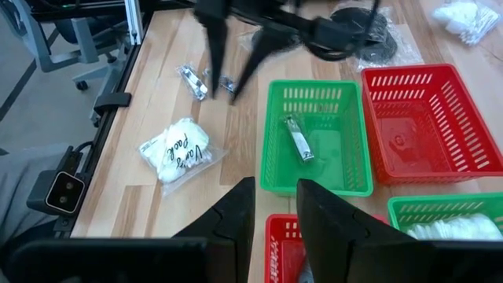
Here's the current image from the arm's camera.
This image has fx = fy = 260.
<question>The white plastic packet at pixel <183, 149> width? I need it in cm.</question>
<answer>8.0 centimetres</answer>
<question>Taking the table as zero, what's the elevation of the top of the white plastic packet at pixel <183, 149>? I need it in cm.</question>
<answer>2.7 centimetres</answer>
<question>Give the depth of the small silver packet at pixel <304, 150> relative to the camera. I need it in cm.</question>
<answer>33.2 centimetres</answer>
